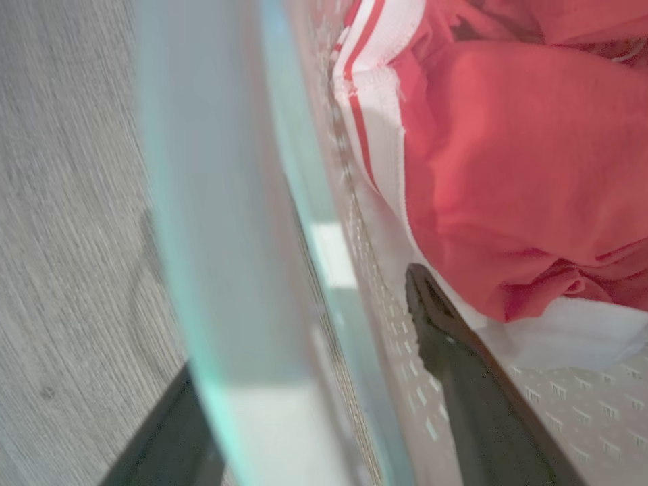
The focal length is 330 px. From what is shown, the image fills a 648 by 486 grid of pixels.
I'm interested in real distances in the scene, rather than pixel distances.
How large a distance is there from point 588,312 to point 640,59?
10.4cm

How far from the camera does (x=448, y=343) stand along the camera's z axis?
0.236 ft

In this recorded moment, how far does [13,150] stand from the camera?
0.632 feet

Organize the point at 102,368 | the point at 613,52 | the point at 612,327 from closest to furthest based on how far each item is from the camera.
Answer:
the point at 613,52 → the point at 612,327 → the point at 102,368

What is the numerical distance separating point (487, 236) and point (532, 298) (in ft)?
0.122

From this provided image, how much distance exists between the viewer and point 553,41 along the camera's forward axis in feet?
0.351

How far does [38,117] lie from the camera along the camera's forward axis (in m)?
0.187

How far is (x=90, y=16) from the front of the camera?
0.563 feet

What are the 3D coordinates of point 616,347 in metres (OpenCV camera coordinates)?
(0.137, 0.050, 0.142)

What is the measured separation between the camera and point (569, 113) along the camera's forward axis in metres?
0.111

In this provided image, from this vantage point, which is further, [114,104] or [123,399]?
[123,399]

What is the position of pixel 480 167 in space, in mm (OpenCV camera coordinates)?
(59, -29, 120)

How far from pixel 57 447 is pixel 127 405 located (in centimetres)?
7.1

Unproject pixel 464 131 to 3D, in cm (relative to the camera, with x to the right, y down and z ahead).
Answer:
(5.2, -4.1, 11.7)

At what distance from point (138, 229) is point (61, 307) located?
0.250ft

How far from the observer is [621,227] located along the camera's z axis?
0.396 feet

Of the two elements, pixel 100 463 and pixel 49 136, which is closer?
pixel 49 136

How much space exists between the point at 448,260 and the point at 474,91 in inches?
2.55

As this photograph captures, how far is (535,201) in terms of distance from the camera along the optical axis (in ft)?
0.399

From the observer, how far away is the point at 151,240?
0.670 feet

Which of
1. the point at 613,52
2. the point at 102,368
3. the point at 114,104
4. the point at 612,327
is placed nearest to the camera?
the point at 613,52

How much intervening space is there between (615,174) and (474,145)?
0.056 meters
